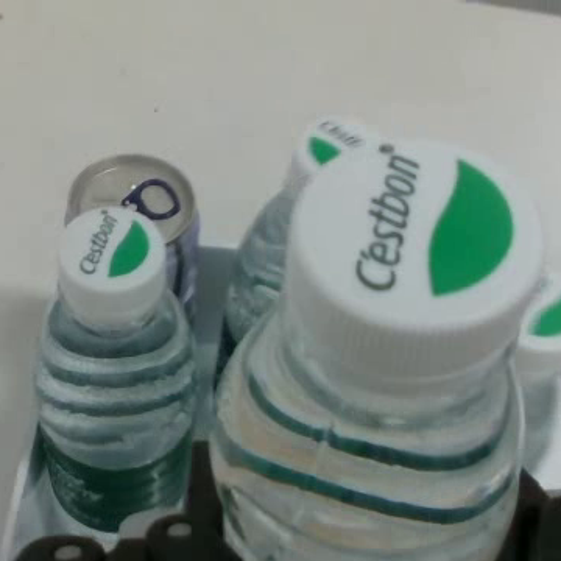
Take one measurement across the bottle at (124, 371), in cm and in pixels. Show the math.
Actual size: about 5.3 cm
Opposite edges: (37, 378), (194, 366)
Apparent size = sqrt((194 - 37)^2 + (378 - 366)^2) = 157 px
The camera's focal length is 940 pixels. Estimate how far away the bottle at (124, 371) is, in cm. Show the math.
Depth = focal length * actual size / apparent size = 940 * 5.3 / 157 = 31.7 cm
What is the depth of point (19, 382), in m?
0.466
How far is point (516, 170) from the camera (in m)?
0.567
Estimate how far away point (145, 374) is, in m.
0.302
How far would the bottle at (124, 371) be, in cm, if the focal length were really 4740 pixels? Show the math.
Depth = focal length * actual size / apparent size = 4740 * 5.3 / 157 = 160.0 cm
